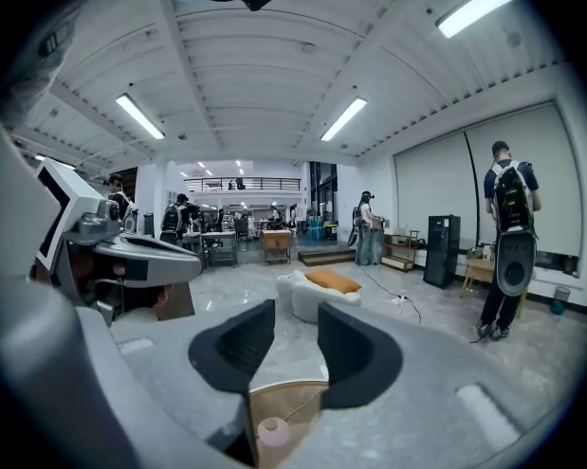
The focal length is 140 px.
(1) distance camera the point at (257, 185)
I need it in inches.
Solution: around 226.9 inches
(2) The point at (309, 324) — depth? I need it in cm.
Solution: around 125.5 centimetres
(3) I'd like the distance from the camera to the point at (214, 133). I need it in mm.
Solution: around 2269 millimetres
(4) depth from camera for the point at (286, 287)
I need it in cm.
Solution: around 134.8 centimetres
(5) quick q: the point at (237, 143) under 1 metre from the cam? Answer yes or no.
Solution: no
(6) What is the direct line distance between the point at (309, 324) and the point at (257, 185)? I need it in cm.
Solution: around 567.3 centimetres
